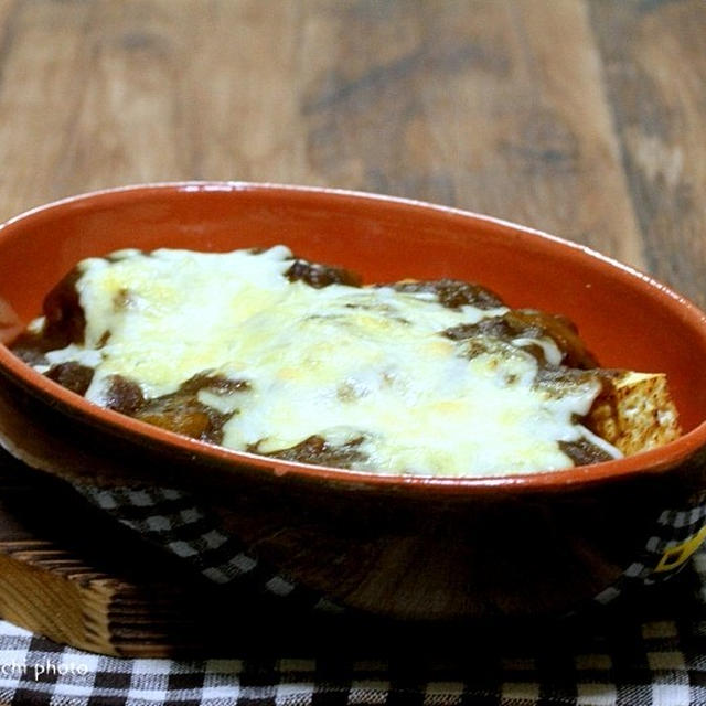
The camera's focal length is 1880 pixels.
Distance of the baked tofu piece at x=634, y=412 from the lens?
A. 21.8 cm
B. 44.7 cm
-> B
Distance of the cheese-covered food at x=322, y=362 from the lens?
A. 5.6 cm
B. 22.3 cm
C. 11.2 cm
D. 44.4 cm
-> D
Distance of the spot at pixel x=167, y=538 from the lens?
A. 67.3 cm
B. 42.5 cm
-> B
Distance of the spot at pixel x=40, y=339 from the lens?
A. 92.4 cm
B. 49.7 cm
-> B
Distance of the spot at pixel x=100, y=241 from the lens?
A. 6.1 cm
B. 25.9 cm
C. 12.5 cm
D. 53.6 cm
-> D
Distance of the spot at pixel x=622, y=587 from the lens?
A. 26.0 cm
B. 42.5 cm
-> B
